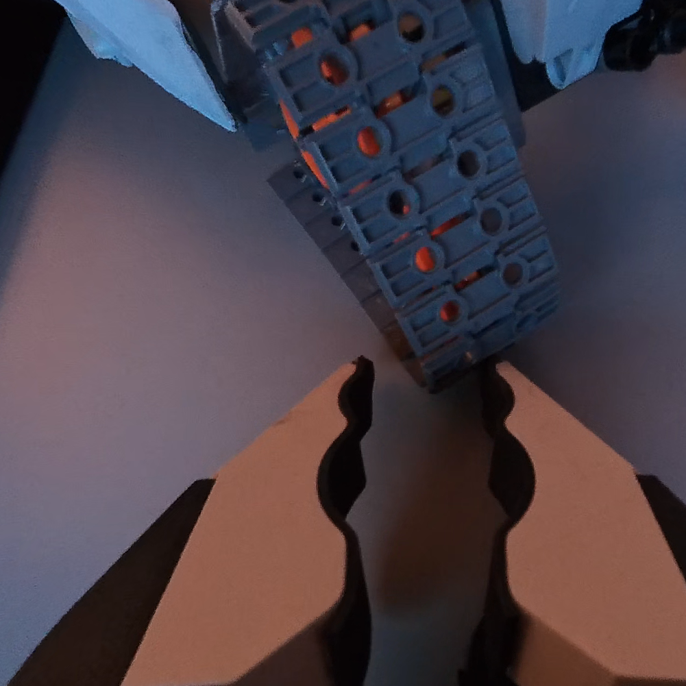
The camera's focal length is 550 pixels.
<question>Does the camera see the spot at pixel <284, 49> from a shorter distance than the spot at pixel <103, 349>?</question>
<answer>yep</answer>
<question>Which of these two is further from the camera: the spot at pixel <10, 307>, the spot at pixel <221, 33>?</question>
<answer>the spot at pixel <10, 307></answer>
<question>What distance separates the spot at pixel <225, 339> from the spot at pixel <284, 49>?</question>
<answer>9.3 cm</answer>
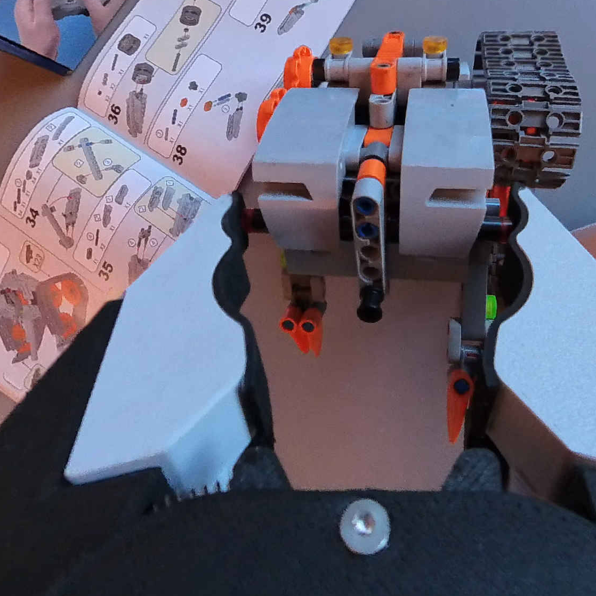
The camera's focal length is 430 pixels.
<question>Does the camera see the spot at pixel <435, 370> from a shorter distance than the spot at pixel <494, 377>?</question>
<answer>nope</answer>
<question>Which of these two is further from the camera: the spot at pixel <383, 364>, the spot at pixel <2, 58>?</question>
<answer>the spot at pixel <2, 58></answer>
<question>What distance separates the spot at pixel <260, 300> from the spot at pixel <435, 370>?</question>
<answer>11.7 cm</answer>
